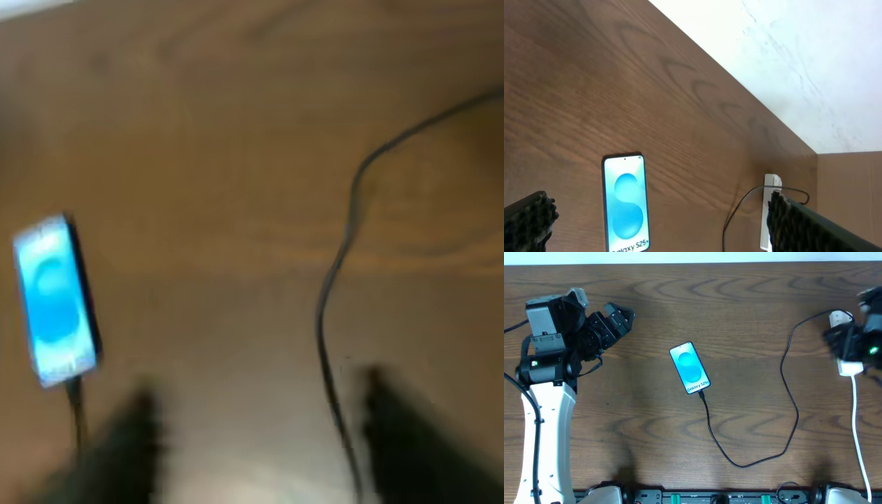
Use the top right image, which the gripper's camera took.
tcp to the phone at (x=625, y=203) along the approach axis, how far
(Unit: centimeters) roughly 19.8 cm
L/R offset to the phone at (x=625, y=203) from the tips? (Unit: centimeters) 6.1 cm left
